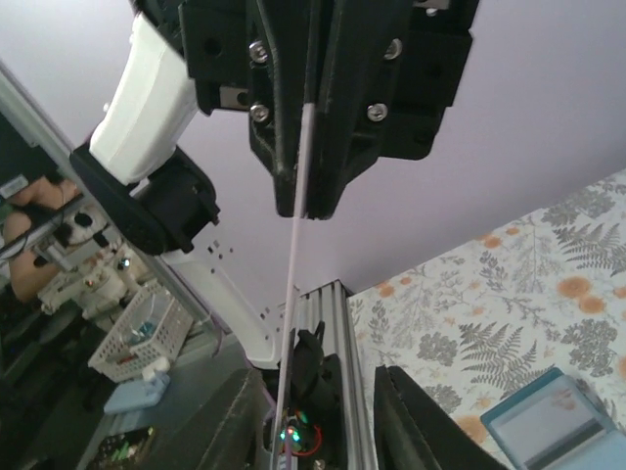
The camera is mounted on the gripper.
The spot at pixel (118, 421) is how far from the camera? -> 859 mm, roughly.
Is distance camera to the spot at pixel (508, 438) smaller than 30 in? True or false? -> True.
